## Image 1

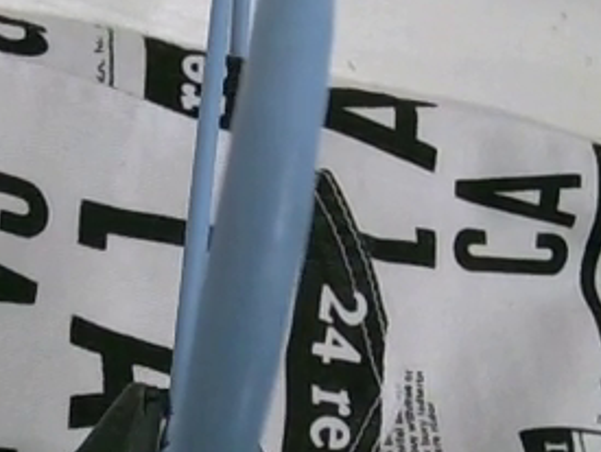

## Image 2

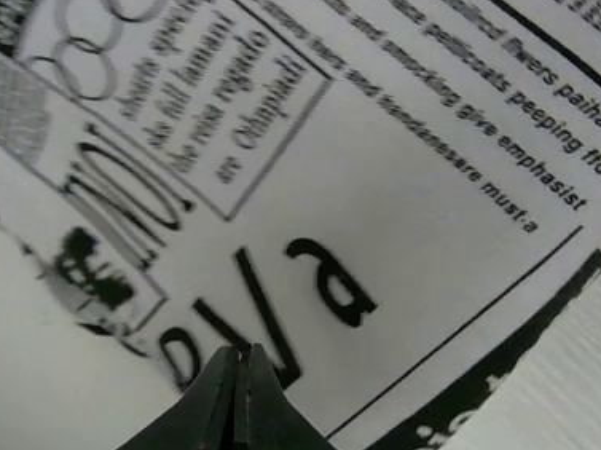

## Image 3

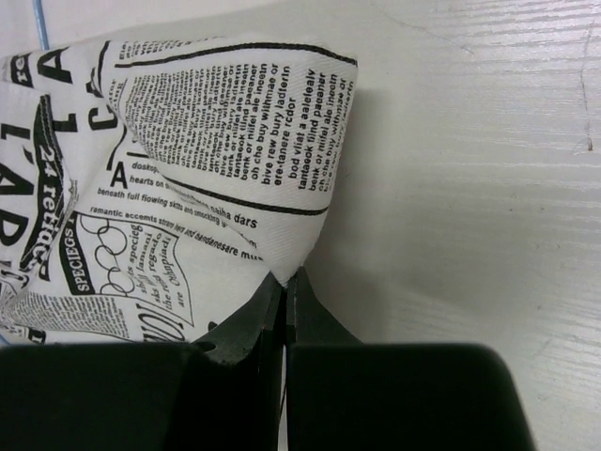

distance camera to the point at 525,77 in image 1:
31.5 cm.
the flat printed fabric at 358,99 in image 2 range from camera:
16.7 cm.
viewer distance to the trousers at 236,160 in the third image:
12.9 cm.
